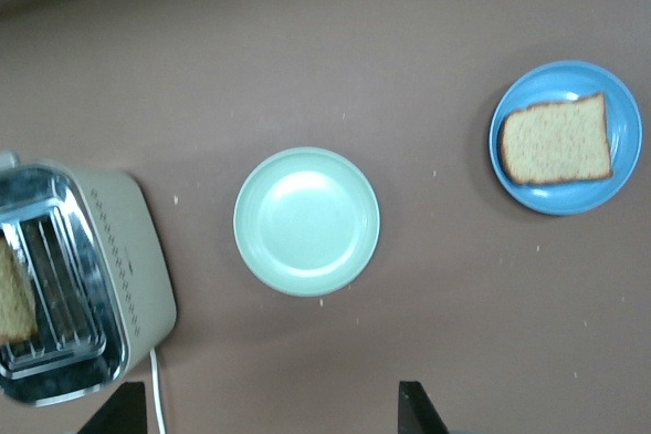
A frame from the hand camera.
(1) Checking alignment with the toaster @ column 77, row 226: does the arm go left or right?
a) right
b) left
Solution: b)
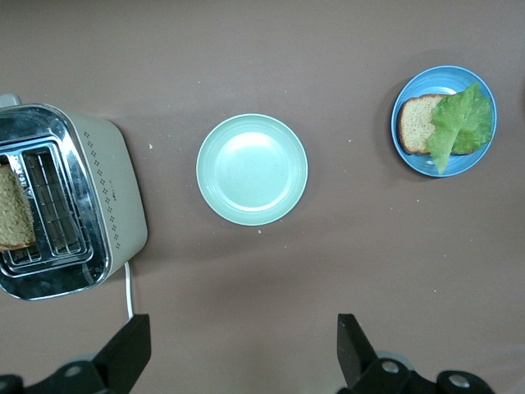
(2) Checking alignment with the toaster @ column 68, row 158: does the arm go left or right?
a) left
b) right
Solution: a)
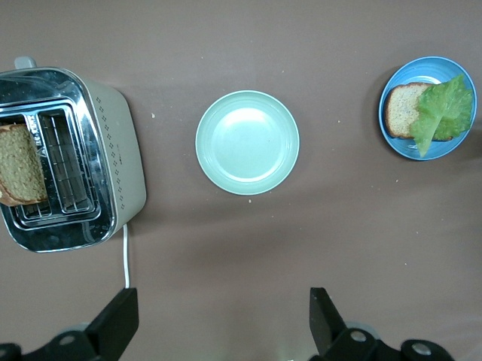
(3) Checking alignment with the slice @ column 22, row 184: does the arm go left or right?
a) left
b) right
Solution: a)
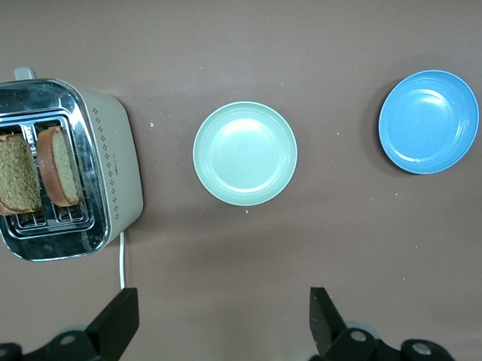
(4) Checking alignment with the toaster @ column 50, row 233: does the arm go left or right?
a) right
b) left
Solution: b)
